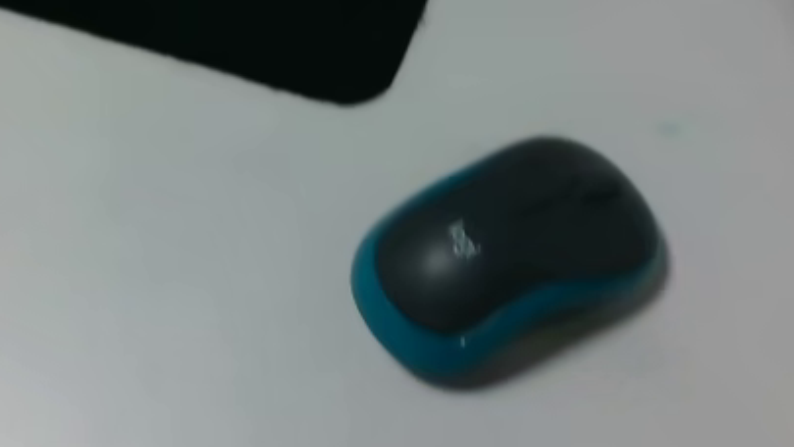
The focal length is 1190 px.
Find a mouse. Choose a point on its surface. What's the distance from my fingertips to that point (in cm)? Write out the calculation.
Where the fingertips would meet: at (366, 442), depth ≈ 12.4 cm
Mouse: at (534, 238), depth ≈ 34.2 cm
Ahead = object depth - fingertip depth = 34.2 - 12.4 = 21.8 cm
Right of the fingertips ≈ 5.4 cm
Down from the fingertips ≈ -0.5 cm
Total distance = √(ahead² + right² + down²) = √(21.8² + 5.4² + (-0.5)²) = 22.5 cm
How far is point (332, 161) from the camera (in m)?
0.40
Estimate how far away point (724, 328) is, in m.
0.36
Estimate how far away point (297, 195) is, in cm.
39.4
